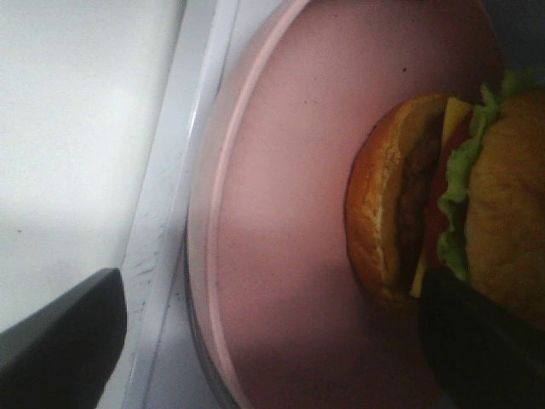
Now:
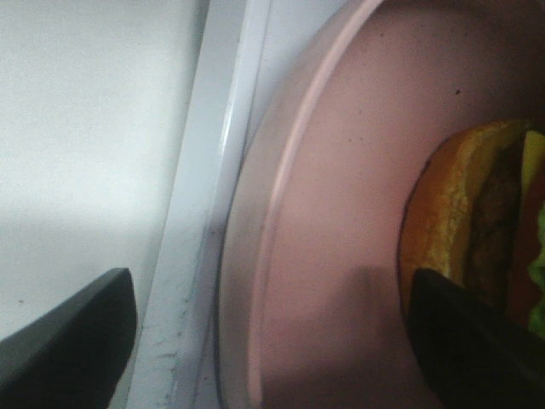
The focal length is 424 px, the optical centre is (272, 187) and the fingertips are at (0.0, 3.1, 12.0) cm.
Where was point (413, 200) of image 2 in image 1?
[358, 157]
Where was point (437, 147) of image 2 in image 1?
[382, 116]
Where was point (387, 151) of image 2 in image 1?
[339, 115]
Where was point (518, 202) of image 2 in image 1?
[438, 154]
